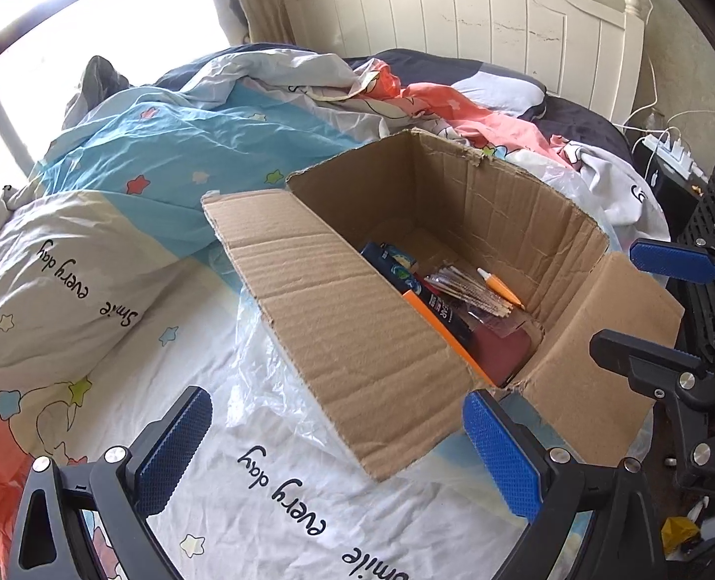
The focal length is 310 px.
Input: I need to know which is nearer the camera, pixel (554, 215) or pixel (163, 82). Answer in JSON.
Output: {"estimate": "pixel (554, 215)"}
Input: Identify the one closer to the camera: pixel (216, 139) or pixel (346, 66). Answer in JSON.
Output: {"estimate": "pixel (216, 139)"}
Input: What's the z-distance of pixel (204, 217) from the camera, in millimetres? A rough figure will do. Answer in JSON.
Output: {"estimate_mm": 410}
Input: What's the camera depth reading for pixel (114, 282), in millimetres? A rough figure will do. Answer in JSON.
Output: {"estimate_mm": 326}
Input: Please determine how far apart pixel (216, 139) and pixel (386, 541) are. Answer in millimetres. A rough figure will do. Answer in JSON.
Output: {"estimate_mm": 558}
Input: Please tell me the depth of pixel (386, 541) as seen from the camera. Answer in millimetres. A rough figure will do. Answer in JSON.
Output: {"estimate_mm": 205}
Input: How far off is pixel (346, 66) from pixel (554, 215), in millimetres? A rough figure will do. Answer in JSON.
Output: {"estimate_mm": 492}
